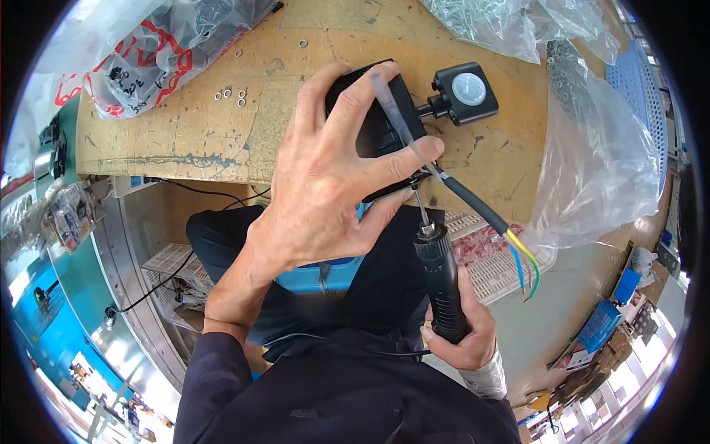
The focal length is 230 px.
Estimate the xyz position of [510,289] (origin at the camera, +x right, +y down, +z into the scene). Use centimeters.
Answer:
(75.3, 31.8, 84.4)

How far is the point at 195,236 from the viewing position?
45.4cm

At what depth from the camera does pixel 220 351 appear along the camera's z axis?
0.674 ft

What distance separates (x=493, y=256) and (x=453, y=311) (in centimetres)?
105.5

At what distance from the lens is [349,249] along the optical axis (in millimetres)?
174

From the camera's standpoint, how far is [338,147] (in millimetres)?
137

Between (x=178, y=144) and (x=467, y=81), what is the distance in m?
0.273

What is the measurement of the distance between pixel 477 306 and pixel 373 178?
0.180 meters

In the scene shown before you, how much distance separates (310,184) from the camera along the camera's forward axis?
141 mm

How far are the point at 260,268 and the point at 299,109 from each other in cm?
14.0

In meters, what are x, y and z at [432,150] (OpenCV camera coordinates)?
(0.058, -0.051, 0.150)

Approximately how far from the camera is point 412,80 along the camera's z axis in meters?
0.167

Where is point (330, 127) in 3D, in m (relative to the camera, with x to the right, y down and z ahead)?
(-0.013, -0.058, 0.132)

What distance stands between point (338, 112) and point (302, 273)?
49.8cm

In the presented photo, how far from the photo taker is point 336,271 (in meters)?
0.550

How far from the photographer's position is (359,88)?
12.5 centimetres

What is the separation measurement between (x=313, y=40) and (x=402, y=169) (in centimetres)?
14.5

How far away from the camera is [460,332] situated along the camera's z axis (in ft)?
0.740
